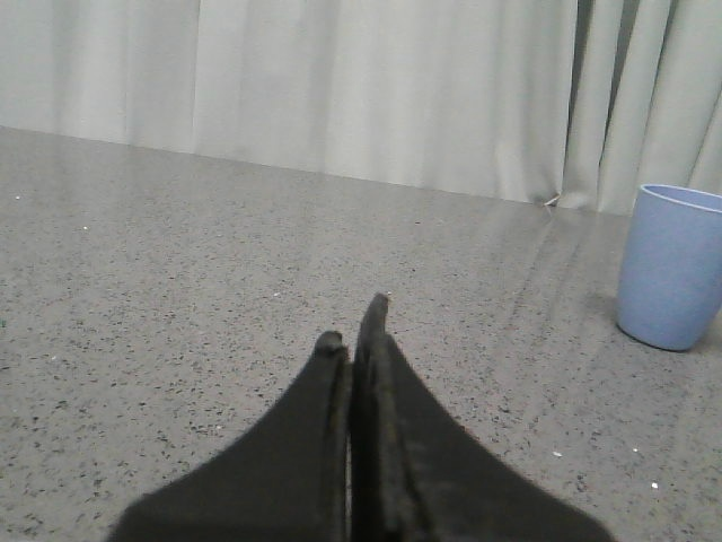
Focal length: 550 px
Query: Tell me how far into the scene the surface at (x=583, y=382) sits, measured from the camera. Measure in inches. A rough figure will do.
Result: 13 inches
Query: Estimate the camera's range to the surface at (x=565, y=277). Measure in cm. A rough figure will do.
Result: 52 centimeters
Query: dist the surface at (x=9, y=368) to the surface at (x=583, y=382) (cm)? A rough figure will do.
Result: 31 centimeters
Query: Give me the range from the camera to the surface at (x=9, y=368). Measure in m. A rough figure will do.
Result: 0.27 meters
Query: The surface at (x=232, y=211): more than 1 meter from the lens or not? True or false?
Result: false
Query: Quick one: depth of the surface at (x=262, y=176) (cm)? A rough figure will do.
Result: 72 centimeters
